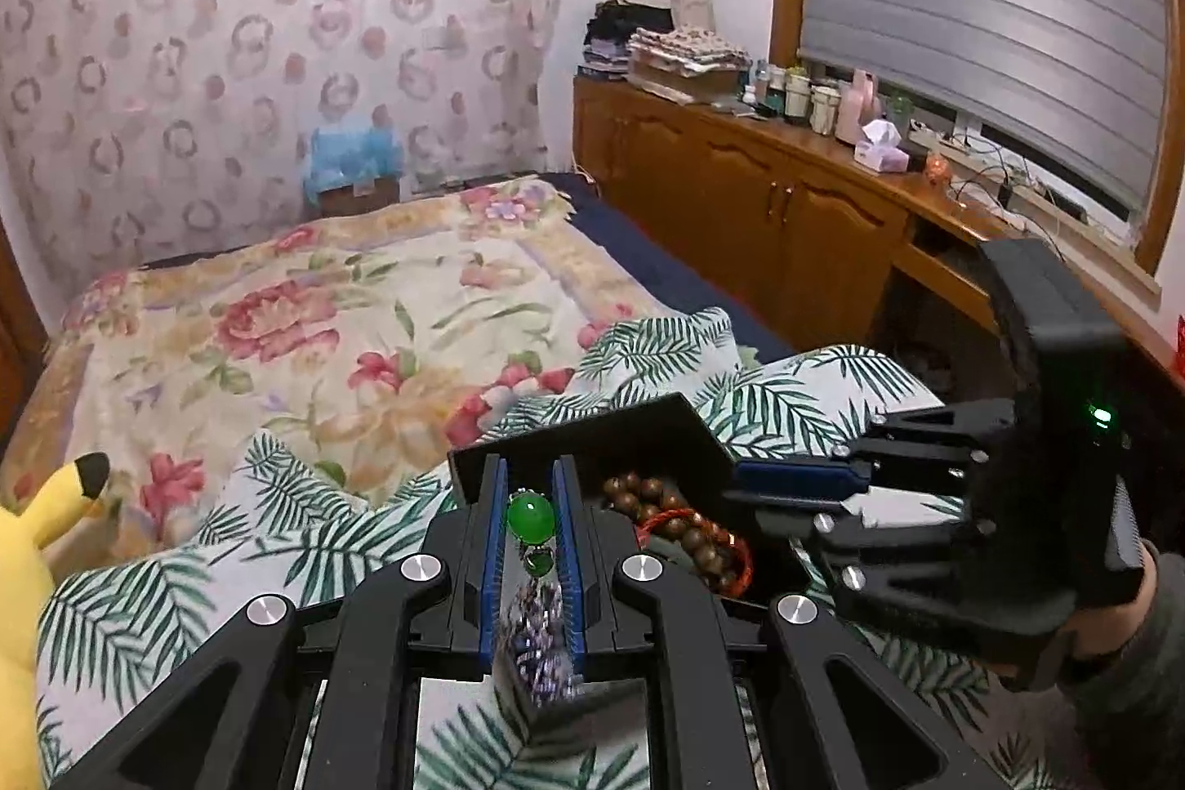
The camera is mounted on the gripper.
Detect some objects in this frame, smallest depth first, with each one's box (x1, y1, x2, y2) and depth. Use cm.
black box: [449, 394, 809, 603]; 26.8 cm
pink tissue box: [854, 142, 909, 173]; 99.8 cm
glass jar: [885, 92, 913, 140]; 107.6 cm
pink bottle: [835, 69, 876, 146]; 111.2 cm
cardboard box: [629, 59, 741, 104]; 146.2 cm
cardboard box: [305, 176, 399, 221]; 163.5 cm
blue plastic bag: [305, 127, 402, 204]; 170.3 cm

